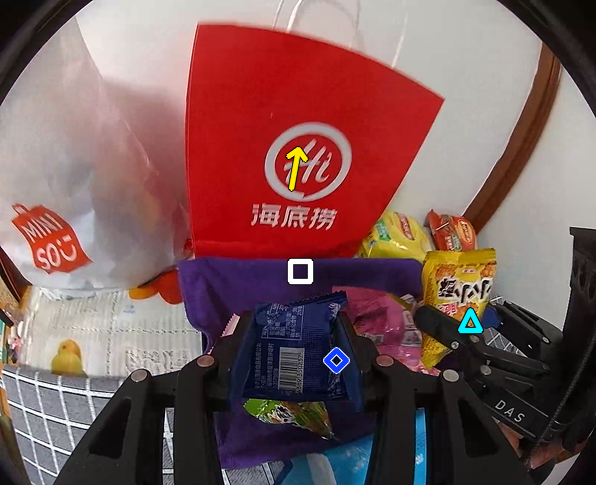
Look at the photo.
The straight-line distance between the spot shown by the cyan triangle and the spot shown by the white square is 20.2 cm.
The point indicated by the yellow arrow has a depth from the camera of 19.0 cm.
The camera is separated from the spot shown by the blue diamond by 10.7 cm.
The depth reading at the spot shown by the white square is 28.4 cm.
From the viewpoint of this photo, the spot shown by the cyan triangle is 11.8 cm away.
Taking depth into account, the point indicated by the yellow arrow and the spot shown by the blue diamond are 17.2 cm apart.
